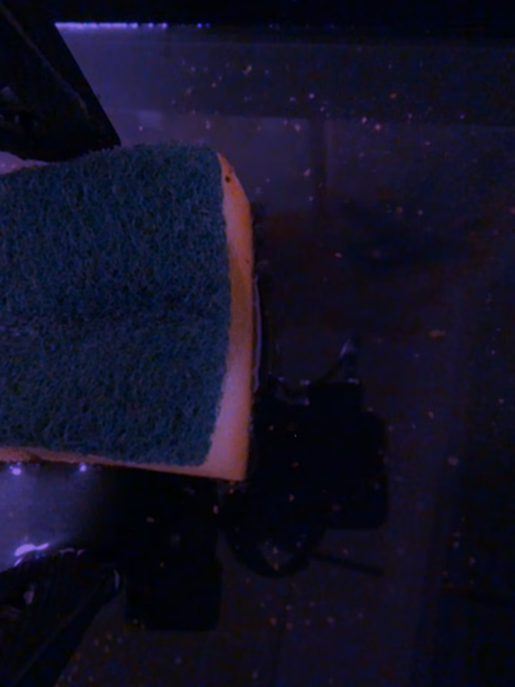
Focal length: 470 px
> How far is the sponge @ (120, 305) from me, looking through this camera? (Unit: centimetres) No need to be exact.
The sponge @ (120, 305) has a depth from the camera of 8 cm.
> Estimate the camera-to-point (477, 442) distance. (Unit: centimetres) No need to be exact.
Point (477, 442) appears at a camera distance of 9 cm.
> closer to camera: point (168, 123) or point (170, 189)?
Looking at point (168, 123) and point (170, 189), the camera sits closer to point (170, 189).
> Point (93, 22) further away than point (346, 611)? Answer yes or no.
Yes
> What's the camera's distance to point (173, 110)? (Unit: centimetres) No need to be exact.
Point (173, 110) sits 11 cm from the camera.
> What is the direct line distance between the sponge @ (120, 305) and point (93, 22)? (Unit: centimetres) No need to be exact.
From the sponge @ (120, 305) to point (93, 22) it is 8 cm.
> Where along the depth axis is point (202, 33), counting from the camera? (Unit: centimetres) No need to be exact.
From where the picture was taken, point (202, 33) is about 11 cm away.
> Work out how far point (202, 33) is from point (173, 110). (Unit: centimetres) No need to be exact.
The real-world distance between point (202, 33) and point (173, 110) is approximately 2 cm.
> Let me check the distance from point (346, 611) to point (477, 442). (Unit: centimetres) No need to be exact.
Going straight from point (346, 611) to point (477, 442) covers 4 cm.
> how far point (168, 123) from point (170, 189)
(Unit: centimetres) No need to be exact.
Taking depth into account, point (168, 123) and point (170, 189) are 4 cm apart.
